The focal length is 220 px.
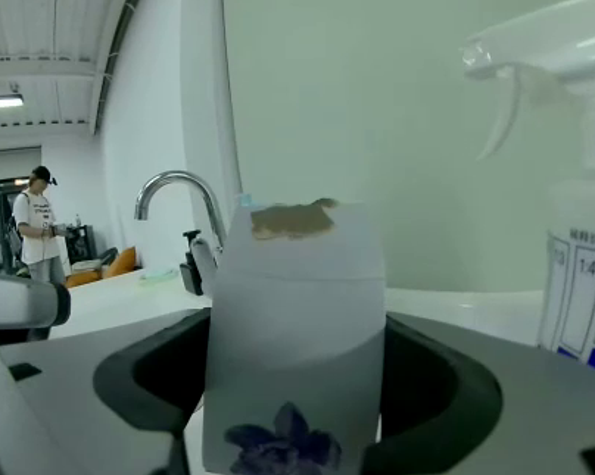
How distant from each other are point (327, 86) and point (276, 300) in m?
0.519

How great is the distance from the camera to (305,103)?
487 mm

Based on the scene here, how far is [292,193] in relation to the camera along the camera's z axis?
1.925 feet

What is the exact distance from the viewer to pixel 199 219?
635 mm

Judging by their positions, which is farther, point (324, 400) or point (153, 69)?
point (153, 69)

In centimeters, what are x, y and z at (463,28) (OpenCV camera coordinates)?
(30.6, -36.1, 23.6)

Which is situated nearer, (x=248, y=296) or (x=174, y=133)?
(x=248, y=296)

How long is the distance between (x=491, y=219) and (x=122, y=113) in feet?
6.748

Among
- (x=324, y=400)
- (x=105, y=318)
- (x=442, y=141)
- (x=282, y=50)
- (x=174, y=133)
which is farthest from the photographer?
(x=174, y=133)

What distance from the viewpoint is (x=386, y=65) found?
34.6 cm

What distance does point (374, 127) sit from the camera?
40.4 cm

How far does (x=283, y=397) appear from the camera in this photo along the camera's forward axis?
0.083 meters

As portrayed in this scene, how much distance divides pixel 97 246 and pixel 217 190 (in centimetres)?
387.6

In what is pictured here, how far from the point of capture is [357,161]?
44.9 centimetres

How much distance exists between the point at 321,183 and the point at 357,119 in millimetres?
169

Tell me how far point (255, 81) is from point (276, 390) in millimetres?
734

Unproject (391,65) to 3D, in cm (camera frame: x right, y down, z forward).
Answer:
(19.1, -33.6, 34.1)

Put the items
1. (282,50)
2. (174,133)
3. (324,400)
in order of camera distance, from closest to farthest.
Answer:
1. (324,400)
2. (282,50)
3. (174,133)

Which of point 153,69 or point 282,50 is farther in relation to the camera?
point 153,69

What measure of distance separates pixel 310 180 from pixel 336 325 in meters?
0.489

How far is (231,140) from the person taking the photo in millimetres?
689

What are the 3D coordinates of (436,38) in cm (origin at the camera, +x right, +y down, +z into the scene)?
(26.5, -35.7, 27.2)

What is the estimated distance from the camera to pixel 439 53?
0.919 feet
